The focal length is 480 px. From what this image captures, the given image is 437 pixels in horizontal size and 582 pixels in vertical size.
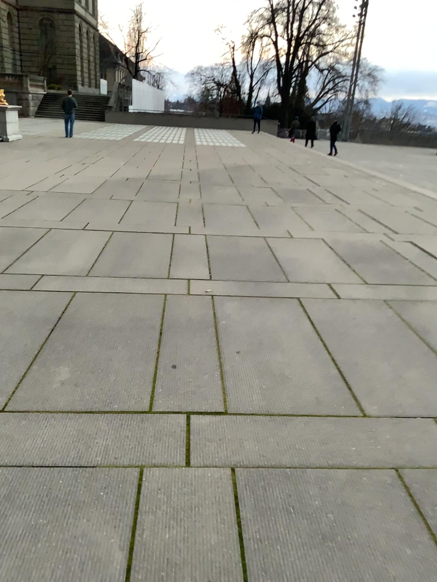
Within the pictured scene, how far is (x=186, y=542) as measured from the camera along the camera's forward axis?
5.79 ft

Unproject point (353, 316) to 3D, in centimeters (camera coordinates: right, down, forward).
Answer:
(105, 20, 377)

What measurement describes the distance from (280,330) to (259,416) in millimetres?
1057

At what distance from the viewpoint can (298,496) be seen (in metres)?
2.00

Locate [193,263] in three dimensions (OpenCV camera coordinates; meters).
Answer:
(-0.24, -0.27, 4.73)

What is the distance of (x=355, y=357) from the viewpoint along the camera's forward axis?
3144 mm

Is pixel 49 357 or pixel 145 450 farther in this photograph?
pixel 49 357

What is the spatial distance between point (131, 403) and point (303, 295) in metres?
2.04

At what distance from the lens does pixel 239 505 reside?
1.94 meters

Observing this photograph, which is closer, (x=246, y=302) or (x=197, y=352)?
(x=197, y=352)

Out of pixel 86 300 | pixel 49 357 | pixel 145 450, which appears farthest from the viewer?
pixel 86 300

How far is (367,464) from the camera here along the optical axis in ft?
7.21

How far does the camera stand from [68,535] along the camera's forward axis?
176cm

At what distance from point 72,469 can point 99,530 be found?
37 centimetres

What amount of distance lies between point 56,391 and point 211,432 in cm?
89

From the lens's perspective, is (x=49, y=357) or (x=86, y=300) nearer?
(x=49, y=357)

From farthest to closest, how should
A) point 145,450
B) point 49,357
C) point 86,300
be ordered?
point 86,300 → point 49,357 → point 145,450

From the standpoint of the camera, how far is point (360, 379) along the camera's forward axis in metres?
2.88

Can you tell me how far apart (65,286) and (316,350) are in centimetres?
214

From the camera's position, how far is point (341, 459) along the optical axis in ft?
7.29

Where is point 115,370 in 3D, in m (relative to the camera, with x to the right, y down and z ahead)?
(-0.60, 0.47, 2.84)

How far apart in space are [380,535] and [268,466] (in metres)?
0.53

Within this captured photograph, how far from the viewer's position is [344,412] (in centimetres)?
258
